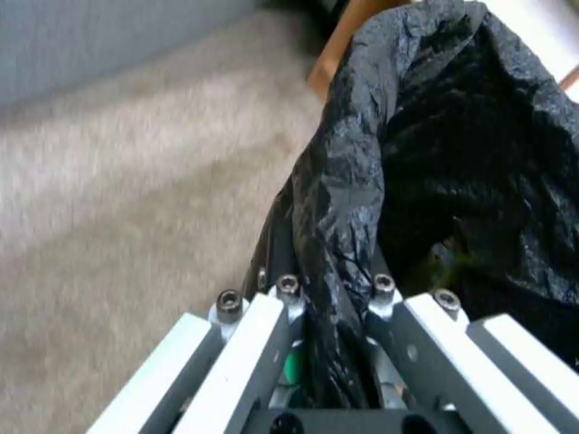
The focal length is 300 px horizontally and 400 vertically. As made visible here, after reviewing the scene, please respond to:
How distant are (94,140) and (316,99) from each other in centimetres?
54.1

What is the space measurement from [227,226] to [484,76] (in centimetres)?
36.5

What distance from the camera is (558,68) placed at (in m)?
0.510

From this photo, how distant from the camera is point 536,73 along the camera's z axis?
0.549 feet

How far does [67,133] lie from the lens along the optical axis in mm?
378

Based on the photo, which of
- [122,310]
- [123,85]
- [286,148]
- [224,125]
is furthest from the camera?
[286,148]

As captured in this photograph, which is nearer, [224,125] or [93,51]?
[93,51]

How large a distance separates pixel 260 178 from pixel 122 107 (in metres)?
0.235

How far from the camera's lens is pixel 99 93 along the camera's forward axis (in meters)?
0.428

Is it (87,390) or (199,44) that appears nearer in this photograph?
(87,390)

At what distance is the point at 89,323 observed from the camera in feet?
1.018

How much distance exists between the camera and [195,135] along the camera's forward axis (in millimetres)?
500

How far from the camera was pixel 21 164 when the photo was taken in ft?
1.095

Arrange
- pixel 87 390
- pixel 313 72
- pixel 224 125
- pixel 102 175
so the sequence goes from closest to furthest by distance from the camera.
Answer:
pixel 87 390 < pixel 102 175 < pixel 224 125 < pixel 313 72

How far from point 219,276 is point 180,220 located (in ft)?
0.270

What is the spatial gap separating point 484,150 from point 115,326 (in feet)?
1.205

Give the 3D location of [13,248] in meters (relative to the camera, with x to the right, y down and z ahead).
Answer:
(-0.282, 0.025, 0.299)

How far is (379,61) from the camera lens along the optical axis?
5.68 inches

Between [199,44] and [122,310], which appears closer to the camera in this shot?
[122,310]

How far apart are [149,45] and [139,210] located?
23.2 centimetres

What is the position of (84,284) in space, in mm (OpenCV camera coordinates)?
(-226, 57, 322)

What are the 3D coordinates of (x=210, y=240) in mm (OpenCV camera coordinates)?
(-115, 27, 434)

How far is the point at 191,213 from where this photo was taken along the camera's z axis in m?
0.434
